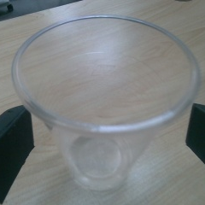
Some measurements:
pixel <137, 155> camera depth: 0.15 m
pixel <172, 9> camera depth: 0.33 m
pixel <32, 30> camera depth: 0.27 m
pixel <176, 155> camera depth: 0.15 m
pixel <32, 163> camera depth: 0.14 m
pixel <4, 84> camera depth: 0.19 m
